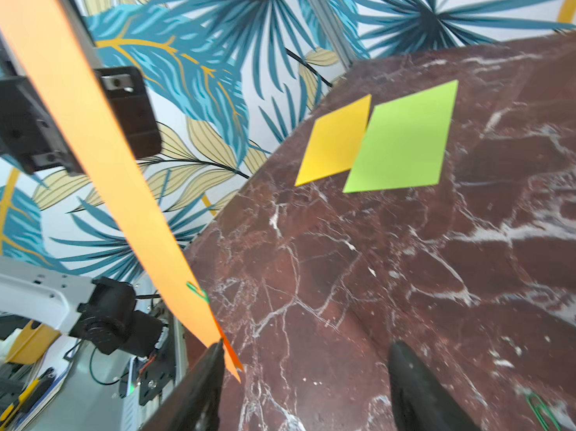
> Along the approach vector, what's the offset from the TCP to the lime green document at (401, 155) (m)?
0.340 m
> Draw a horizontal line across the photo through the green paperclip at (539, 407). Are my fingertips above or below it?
Above
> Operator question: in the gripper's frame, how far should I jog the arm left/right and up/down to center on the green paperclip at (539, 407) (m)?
Right by 0.163 m, down by 0.113 m
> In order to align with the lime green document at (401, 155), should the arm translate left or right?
Right
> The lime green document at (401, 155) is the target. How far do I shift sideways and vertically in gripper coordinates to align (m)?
Right by 0.148 m, down by 0.032 m
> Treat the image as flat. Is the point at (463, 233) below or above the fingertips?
Above
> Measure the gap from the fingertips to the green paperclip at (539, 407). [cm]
20.4 cm
